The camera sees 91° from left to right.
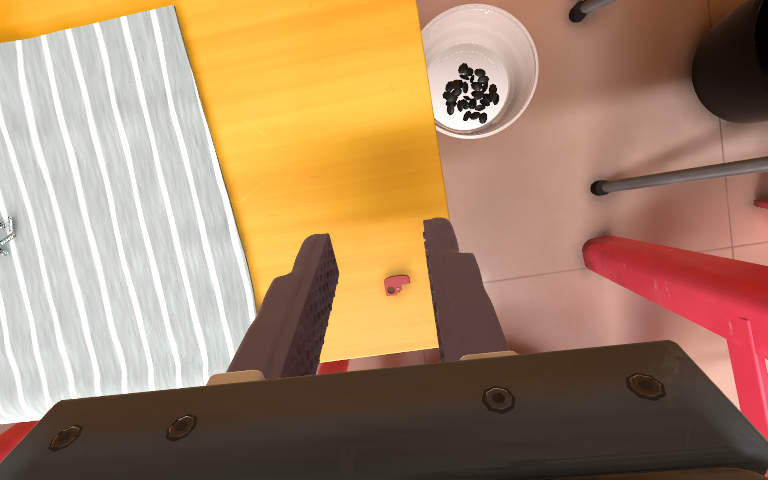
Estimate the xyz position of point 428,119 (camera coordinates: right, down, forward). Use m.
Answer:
(0.028, -0.076, 0.238)

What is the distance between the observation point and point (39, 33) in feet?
0.835

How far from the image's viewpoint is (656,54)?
698 millimetres

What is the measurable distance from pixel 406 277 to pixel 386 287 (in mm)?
15

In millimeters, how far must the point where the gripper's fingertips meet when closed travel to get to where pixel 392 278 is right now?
95

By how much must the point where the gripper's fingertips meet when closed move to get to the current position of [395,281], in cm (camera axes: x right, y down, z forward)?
(0.9, 2.4, 9.3)

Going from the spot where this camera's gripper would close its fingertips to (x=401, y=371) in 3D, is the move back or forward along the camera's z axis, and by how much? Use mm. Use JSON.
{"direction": "back", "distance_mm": 89}

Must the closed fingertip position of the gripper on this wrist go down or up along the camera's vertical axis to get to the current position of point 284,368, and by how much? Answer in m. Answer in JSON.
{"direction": "down", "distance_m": 0.027}

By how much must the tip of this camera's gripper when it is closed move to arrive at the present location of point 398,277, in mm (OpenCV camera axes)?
(11, 21, 92)

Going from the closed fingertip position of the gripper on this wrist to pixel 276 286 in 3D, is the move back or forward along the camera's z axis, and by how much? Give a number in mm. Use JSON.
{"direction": "back", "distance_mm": 34}

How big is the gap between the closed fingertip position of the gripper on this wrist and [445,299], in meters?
0.057

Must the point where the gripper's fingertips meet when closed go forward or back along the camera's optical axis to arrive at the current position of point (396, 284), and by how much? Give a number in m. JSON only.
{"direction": "forward", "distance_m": 0.093}

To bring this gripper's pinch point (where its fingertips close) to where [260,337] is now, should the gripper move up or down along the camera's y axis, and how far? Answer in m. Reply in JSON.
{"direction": "down", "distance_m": 0.022}

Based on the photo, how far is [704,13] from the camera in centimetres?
68.6

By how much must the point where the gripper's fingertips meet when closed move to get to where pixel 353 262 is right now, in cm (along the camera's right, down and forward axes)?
(-1.8, 1.2, 9.7)

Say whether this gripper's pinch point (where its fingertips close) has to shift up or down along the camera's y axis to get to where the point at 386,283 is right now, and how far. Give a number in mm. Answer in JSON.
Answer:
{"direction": "down", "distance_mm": 25}

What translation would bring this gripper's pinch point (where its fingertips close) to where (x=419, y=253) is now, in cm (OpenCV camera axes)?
(2.5, 0.6, 9.3)

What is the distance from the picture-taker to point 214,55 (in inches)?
9.68
